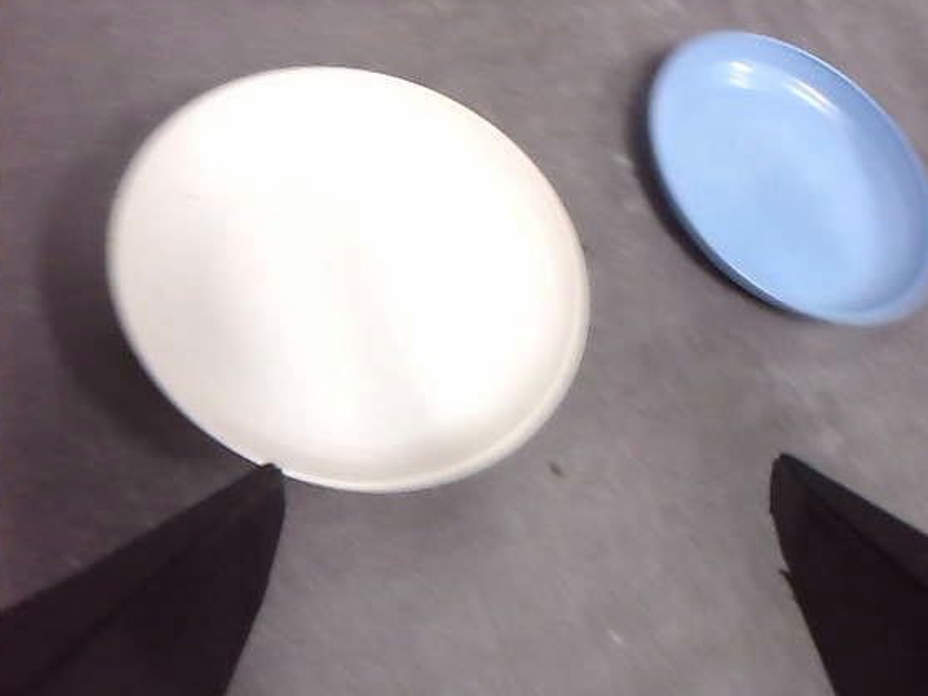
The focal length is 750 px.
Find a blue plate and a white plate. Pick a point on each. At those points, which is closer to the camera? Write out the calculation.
Blue plate: at (798, 176), depth: about 48.3 cm
White plate: at (349, 276), depth: about 34.8 cm
Comparison: 34.8 < 48.3
Closer to the camera: white plate
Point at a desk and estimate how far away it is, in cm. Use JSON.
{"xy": [650, 566], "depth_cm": 34.4}
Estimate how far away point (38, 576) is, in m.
0.262
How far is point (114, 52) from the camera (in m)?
0.356
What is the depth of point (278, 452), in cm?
28.9
